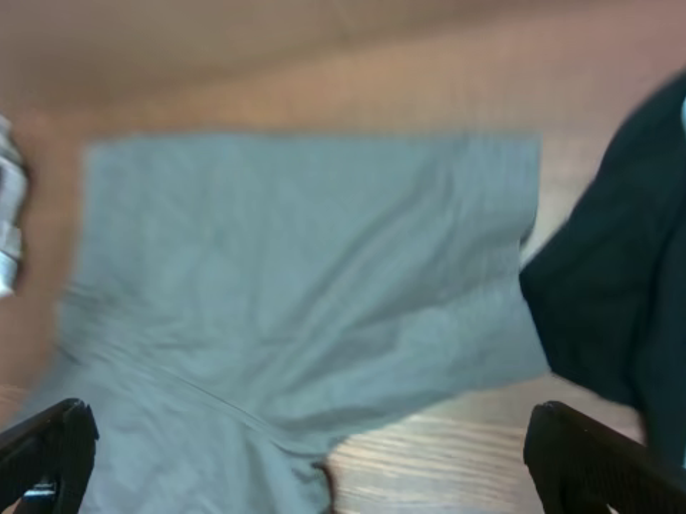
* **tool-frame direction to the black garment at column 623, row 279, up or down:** down
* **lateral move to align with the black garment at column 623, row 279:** right 9.6 inches
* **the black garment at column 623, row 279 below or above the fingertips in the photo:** above
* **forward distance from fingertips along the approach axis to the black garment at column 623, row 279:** 9.8 inches
